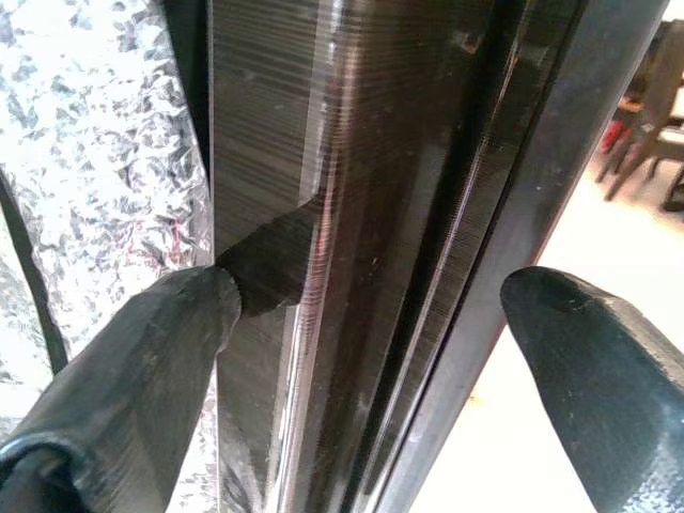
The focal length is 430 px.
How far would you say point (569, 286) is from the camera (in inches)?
3.24

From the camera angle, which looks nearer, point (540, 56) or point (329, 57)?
point (329, 57)

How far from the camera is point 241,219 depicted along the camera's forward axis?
0.090 m

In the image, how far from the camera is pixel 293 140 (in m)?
0.074

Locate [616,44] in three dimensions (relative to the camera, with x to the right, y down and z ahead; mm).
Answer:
(52, -41, 83)

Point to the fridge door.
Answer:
[428, 160]

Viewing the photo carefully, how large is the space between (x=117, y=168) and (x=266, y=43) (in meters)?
0.041

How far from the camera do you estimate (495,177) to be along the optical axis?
0.106 meters

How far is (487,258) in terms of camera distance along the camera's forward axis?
0.117 metres

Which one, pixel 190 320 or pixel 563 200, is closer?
pixel 190 320

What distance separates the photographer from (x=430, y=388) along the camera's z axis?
0.498 feet

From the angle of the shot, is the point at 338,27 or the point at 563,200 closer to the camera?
the point at 338,27

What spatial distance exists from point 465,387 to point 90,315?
114 millimetres

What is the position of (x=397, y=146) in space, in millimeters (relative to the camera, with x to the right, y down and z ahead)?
(11, -21, 85)

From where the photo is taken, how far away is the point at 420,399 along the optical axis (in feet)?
0.514

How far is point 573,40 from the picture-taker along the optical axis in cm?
8.6

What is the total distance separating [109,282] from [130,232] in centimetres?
1.8
